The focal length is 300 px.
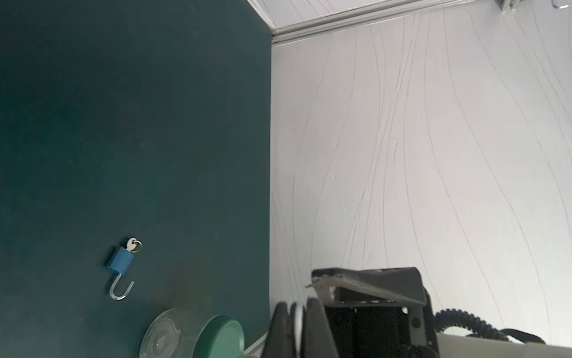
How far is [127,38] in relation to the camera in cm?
38.4

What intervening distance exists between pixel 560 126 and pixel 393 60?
360mm

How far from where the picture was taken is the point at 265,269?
0.71 meters

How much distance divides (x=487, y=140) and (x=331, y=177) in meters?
0.35

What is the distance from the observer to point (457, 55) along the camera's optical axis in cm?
65.5

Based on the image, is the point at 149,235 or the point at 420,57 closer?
the point at 149,235

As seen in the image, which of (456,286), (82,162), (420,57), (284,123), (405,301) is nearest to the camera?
(405,301)

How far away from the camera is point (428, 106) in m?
0.67

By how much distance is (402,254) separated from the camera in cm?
66.8

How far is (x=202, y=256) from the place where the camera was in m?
0.52

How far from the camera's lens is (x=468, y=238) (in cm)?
61.9

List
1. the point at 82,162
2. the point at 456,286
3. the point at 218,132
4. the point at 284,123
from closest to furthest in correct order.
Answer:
the point at 82,162, the point at 218,132, the point at 456,286, the point at 284,123

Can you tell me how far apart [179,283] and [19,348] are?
0.648ft

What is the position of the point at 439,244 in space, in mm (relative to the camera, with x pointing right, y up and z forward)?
(330, -128, 639)

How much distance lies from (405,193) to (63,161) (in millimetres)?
623

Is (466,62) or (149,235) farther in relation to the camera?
(466,62)

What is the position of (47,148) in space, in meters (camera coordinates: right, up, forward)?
(-0.241, 0.030, 0.303)

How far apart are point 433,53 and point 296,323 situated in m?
0.75

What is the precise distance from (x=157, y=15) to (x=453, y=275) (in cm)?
71.0

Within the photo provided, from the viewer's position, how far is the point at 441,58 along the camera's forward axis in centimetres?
66.9

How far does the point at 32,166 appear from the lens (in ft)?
0.96

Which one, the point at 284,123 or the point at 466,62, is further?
the point at 284,123

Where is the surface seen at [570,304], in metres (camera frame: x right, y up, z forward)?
(0.517, -0.210, 0.548)
